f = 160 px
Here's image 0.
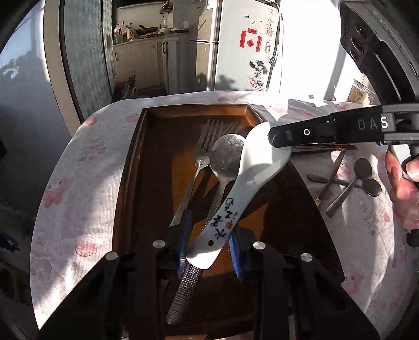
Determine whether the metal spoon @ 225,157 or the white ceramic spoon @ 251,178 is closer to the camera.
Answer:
the white ceramic spoon
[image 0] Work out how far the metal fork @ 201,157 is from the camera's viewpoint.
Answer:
about 180 mm
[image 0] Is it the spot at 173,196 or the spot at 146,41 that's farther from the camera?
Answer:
the spot at 146,41
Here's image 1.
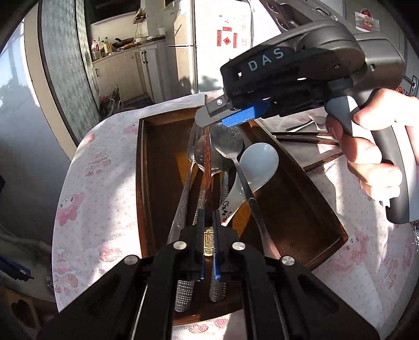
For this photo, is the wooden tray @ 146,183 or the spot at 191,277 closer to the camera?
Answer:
the spot at 191,277
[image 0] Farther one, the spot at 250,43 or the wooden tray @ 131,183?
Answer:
the spot at 250,43
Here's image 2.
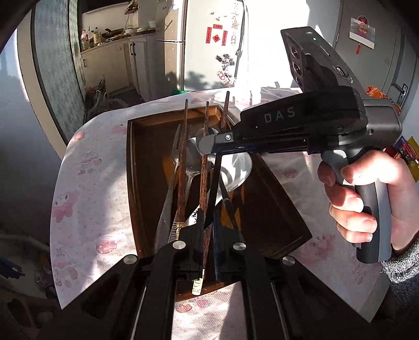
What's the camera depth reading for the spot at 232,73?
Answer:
about 896 mm
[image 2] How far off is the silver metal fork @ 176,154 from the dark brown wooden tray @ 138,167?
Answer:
about 57 mm
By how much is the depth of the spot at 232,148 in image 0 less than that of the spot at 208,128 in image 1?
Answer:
40 mm
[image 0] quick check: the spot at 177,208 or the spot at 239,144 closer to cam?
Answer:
the spot at 177,208
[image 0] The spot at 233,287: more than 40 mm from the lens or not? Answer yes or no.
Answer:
yes
